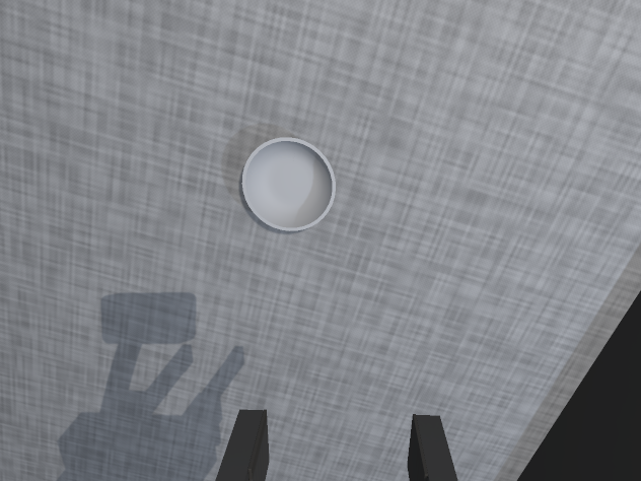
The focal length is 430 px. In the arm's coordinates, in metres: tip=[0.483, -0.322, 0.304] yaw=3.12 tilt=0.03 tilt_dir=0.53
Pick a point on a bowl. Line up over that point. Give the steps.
Bowl: pixel (288, 184)
Where the gripper would land: (356, 175)
Gap right in the image: about -0.062 m
Gap up in the image: about -0.008 m
Image right, in the arm's axes = (cos(yaw), sin(yaw)) = (cos(3.12), sin(3.12)) = (-1.000, 0.022)
Image up, in the arm's axes = (-sin(yaw), cos(yaw)) = (-0.022, -1.000)
Move = gap right * image right + gap up * image up = -0.062 * (-1.000, 0.022) + (-0.008) * (-0.022, -1.000) = (0.062, 0.007) m
New position = tip + move = (0.483, -0.322) + (0.062, 0.007) = (0.545, -0.315) m
Distance to move = sqrt(0.062^2 + 0.007^2) = 0.062 m
Lined up before moving (within 0.02 m)? 0.062 >= 0.02, so no
